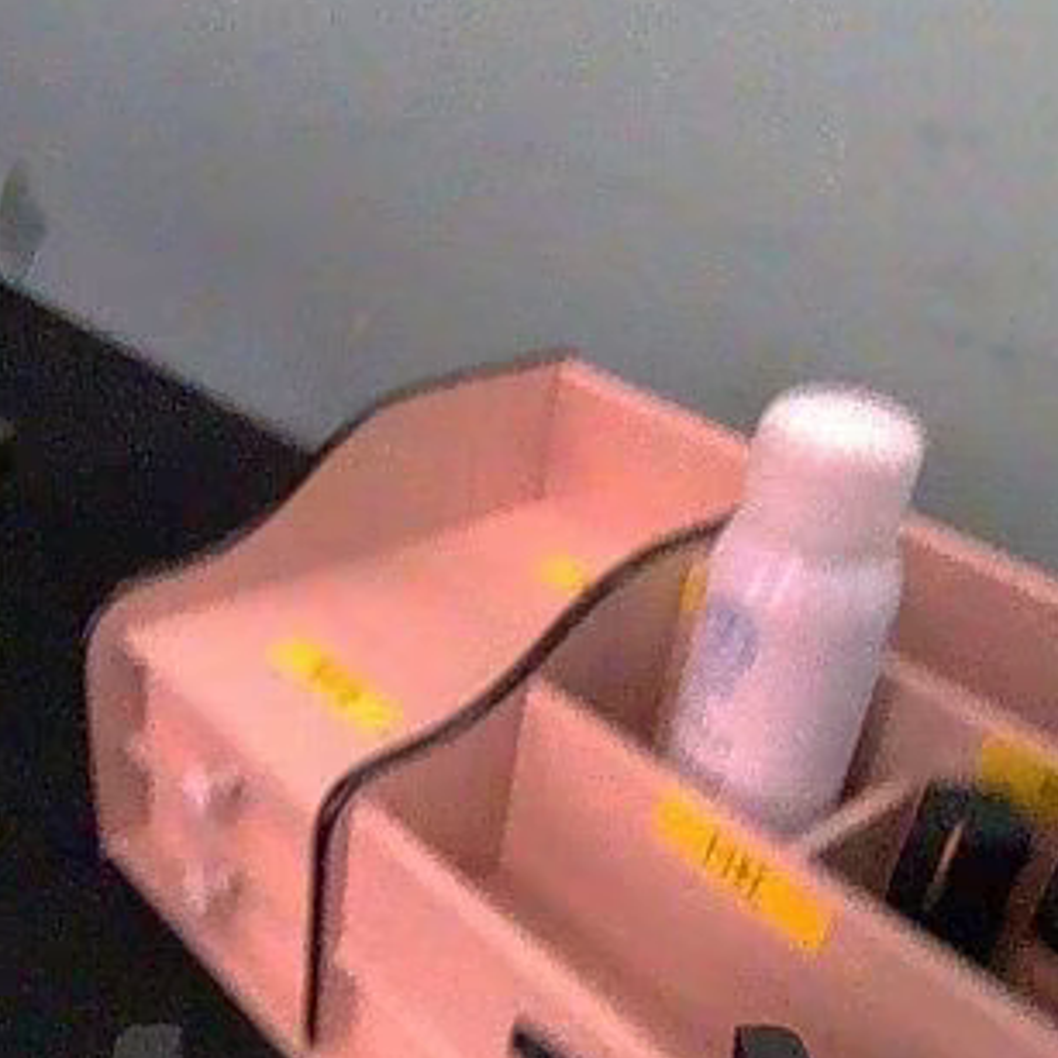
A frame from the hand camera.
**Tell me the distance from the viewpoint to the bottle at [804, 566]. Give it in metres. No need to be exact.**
0.29 m

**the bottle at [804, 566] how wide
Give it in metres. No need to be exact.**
0.04 m

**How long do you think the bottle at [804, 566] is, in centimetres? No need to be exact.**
10 cm

